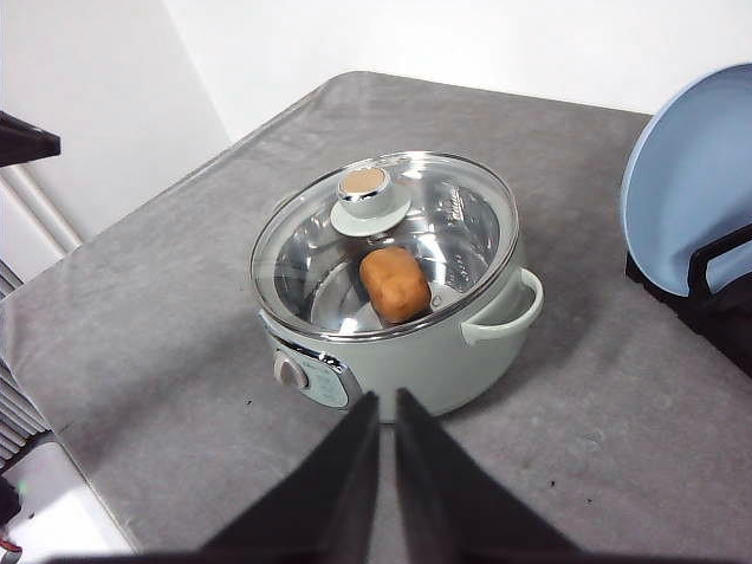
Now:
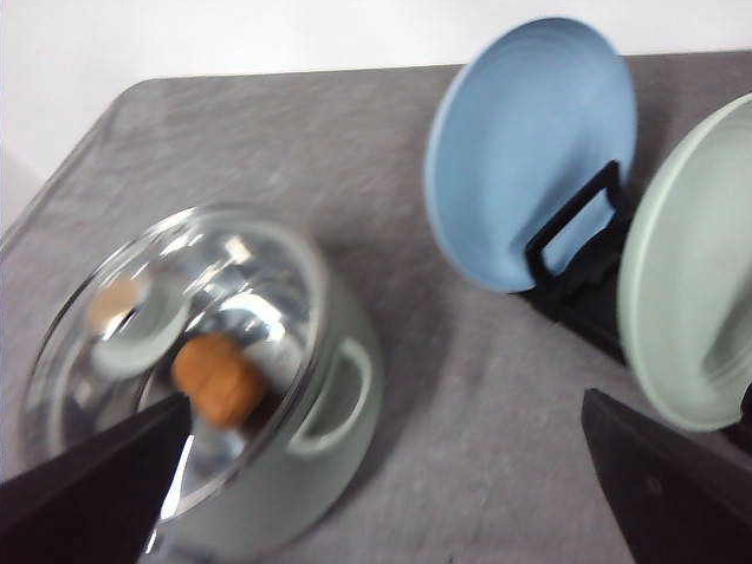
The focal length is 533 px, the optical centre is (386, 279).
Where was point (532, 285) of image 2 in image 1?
[686, 294]
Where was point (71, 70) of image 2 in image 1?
[300, 48]
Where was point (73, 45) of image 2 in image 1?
[312, 28]
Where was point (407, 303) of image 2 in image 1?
[556, 285]
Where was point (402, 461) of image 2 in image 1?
[525, 401]
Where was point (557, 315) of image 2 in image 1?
[701, 327]
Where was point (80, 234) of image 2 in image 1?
[280, 170]
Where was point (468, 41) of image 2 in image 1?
[666, 97]
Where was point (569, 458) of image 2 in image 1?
[684, 439]
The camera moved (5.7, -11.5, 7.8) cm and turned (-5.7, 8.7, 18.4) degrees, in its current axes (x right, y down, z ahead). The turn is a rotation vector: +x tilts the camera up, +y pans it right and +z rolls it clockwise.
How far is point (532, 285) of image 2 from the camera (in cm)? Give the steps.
In image 1: (686, 294)
Lens distortion: small
With the camera's turn undone = (686, 294) rotated by (5.7, -8.7, -18.4) degrees = (573, 165)
Shift in y = 165 − 285 = -120 px
Pixels from centre = 165 − 279 = -114 px
Depth = (focal length × move down − pixels from centre × move ahead) / shift = (533 × (-11.5) − (-114) × 7.8) / (-120) = (-6129.5 − (-889.2)) / (-120) = -5240.3 / (-120) = 43.7 cm
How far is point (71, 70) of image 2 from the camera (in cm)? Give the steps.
In image 1: (300, 48)
Lens distortion: small
With the camera's turn undone = (300, 48) rotated by (5.7, -8.7, -18.4) degrees = (123, 27)
Shift in x = 123 − 71 = 52 px
Pixels from centre = 123 − 386 = -263 px
Depth = (focal length × move right − pixels from centre × move ahead) / shift = (533 × 5.7 − (-263) × 7.8) / 52 = (3038.1 − (-2051.4)) / 52 = 5089.5 / 52 = 97.9 cm
